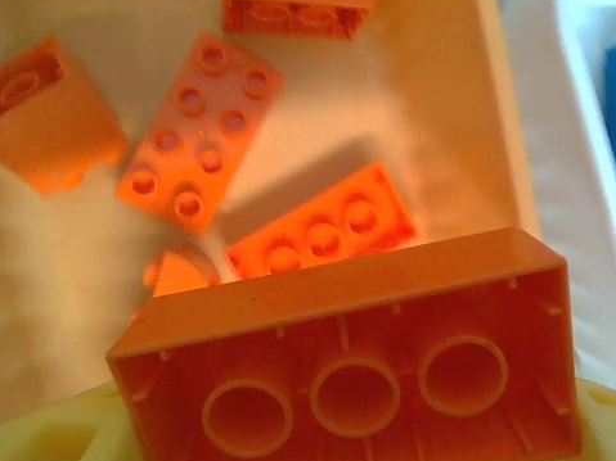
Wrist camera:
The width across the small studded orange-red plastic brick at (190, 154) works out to 30 mm.
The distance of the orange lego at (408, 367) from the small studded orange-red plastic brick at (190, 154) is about 120 mm.
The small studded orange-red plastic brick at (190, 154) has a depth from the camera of 168 mm.
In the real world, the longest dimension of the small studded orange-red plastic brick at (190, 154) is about 62 mm.
